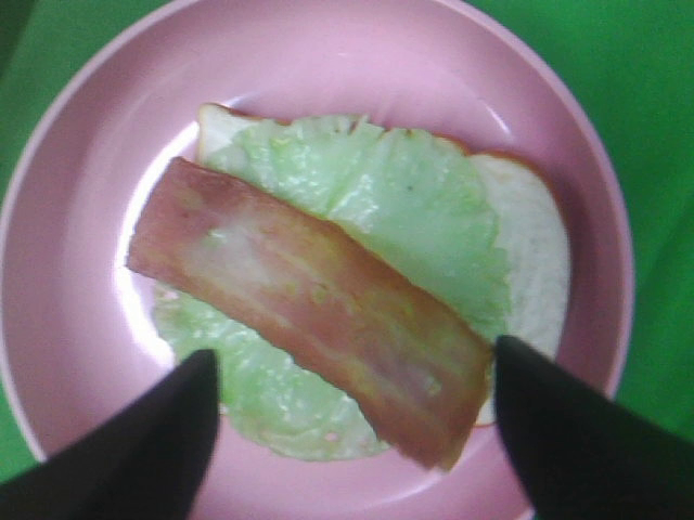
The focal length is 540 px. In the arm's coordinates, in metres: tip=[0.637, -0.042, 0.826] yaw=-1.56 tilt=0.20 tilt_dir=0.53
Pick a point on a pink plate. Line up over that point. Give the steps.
Pink plate: at (427, 64)
Where the gripper would land: (359, 315)
Error right in the image ≈ 0.020 m
Error up in the image ≈ 0.078 m
Image right, in the arm's axes = (cos(yaw), sin(yaw)) = (cos(-1.56), sin(-1.56)) = (0.011, -1.000)
Image up, in the arm's axes = (-sin(yaw), cos(yaw)) = (1.000, 0.011)
Move = error right × image right + error up × image up = 0.020 × (0.011, -1.000) + 0.078 × (1.000, 0.011) = (0.078, -0.019) m
Goal = tip + move = (0.637, -0.042) + (0.078, -0.019) = (0.715, -0.061) m
Distance to move = √(0.078² + (-0.019)²) = 0.080 m
Lined up before the move (within 0.02 m)? 0.080 ≥ 0.02, so no
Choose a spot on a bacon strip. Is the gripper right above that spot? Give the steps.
Bacon strip: at (278, 268)
Where the gripper would land: (359, 315)
Error right in the image ≈ -0.028 m
Error up in the image ≈ 0.011 m
Image right, in the arm's axes = (cos(yaw), sin(yaw)) = (cos(-1.56), sin(-1.56)) = (0.011, -1.000)
Image up, in the arm's axes = (-sin(yaw), cos(yaw)) = (1.000, 0.011)
Move = error right × image right + error up × image up = -0.028 × (0.011, -1.000) + 0.011 × (1.000, 0.011) = (0.011, 0.028) m
Goal = tip + move = (0.637, -0.042) + (0.011, 0.028) = (0.648, -0.014) m
Distance to move = √(0.011² + 0.028²) = 0.030 m
Lined up (within 0.02 m)? 0.030 ≥ 0.02, so no
